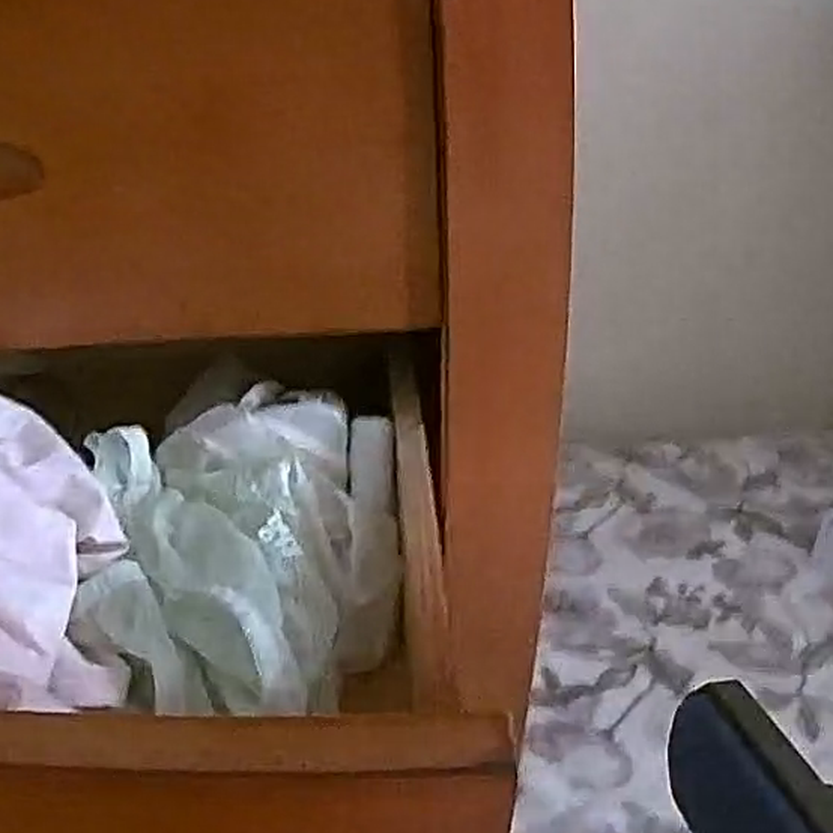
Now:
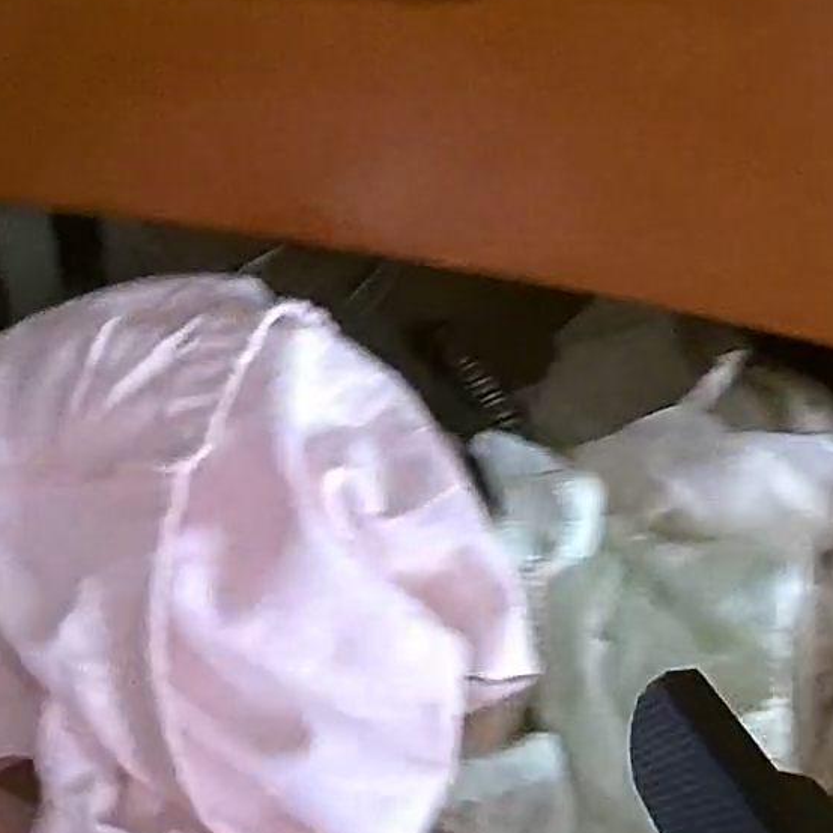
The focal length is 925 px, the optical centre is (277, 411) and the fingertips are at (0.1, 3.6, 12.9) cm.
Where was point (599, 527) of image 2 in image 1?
[149, 455]
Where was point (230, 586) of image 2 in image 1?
out of view
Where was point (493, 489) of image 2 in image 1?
[92, 452]
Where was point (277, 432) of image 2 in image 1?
out of view
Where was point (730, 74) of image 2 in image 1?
[167, 194]
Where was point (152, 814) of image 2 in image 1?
out of view
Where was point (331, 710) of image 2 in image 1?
[1, 557]
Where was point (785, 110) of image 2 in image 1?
[200, 205]
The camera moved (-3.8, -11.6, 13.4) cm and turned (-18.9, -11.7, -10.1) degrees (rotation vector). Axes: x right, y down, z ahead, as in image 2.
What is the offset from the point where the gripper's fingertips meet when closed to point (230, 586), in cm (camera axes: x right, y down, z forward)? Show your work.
Match in image 1: out of view, so can't triangulate
Estimated depth ≈ 16.0 cm
Right of the camera = (x - centre x) * depth / focal length = (230 - 277) * 16.0 / 925 = -0.8 cm
Down from the camera = (y - centre y) * depth / focal length = (586 - 411) * 16.0 / 925 = 3.0 cm
From the fingertips = (right, down, depth) - fingertips = (-0.8, 3.0, 16.0) - (0.1, 3.6, 12.9) = (-0.9, -0.6, 3.1) cm
Between the fingers? no
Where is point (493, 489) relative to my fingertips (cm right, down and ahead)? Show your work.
Match in image 1: (92, 452)
Lens distortion: small
Without the rotation = (92, 452) rotated by (18.9, 11.7, 10.1) degrees = (303, 125)
Disparity in y = 125 - 489 = -364 px
Pixels from centre = 125 - 411 = -286 px
Depth = (focal length * move down - pixels from centre * move ahead) / disparity = (925 * (-11.6) - (-286) * 13.4) / (-364) = (-10730 - (-3832.4)) / (-364) = -6897.6 / (-364) = 18.9 cm
Right of the camera = (x - centre x) * depth / focal length = (493 - 277) * 18.9 / 925 = 4.4 cm
Down from the camera = (y - centre y) * depth / focal length = (489 - 411) * 18.9 / 925 = 1.6 cm
From the fingertips = (right, down, depth) - fingertips = (4.4, 1.6, 18.9) - (0.1, 3.6, 12.9) = (4.3, -2.0, 6.0) cm
Between the fingers? no
